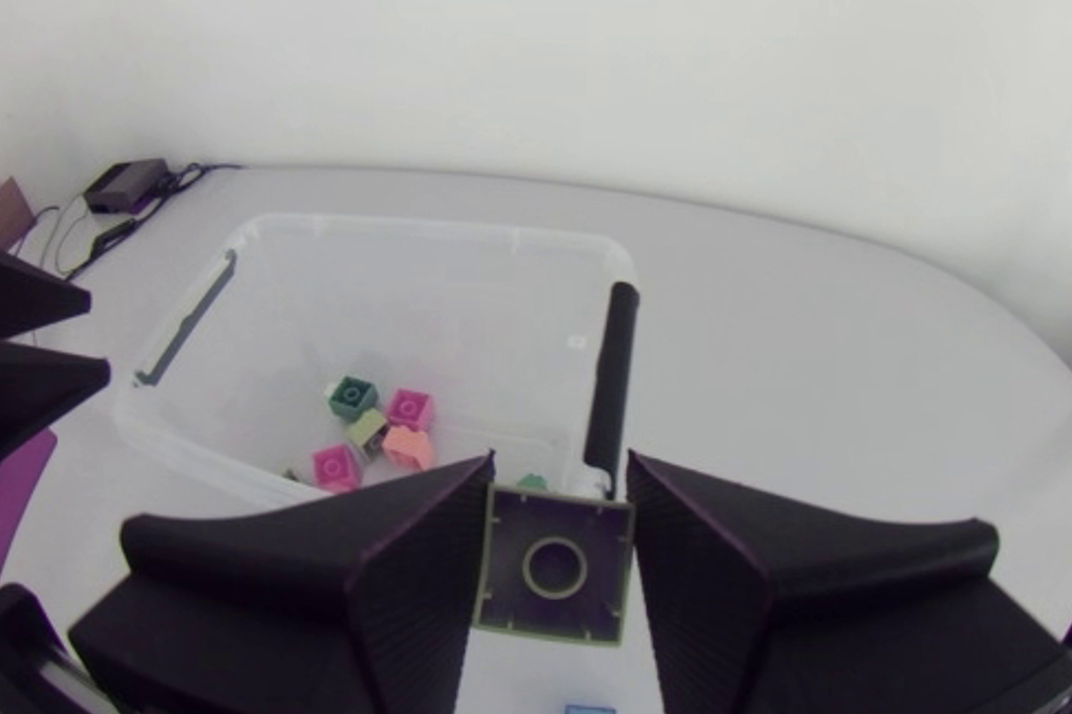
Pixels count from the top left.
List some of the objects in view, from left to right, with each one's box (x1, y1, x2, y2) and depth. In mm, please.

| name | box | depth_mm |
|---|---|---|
| clear plastic bin | [115, 216, 635, 507] | 343 |
| pink toy block | [313, 445, 360, 494] | 352 |
| teal green toy block | [329, 377, 377, 421] | 396 |
| teal green toy block | [344, 408, 388, 456] | 364 |
| pink toy block | [382, 425, 435, 472] | 356 |
| pink toy block | [386, 388, 435, 432] | 395 |

